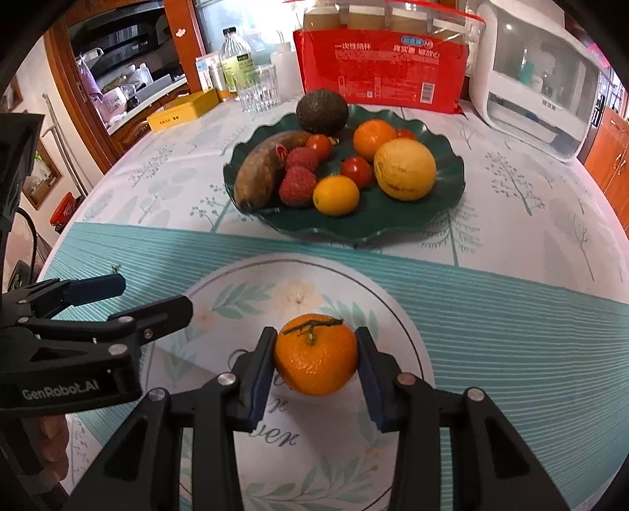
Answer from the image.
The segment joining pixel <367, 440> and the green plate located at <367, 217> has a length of 6.1 inches.
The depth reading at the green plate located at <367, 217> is 7.2 inches.
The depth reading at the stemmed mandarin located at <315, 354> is 3.8 inches.
